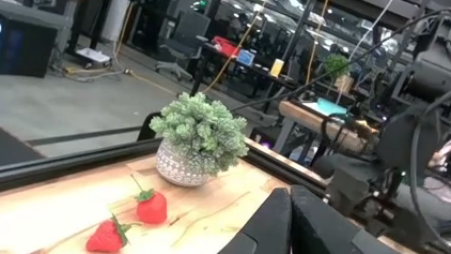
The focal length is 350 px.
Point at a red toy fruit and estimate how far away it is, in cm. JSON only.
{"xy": [108, 240], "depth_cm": 34.3}
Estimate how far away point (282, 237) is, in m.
0.072
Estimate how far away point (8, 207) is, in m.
0.351
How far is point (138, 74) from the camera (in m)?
4.540
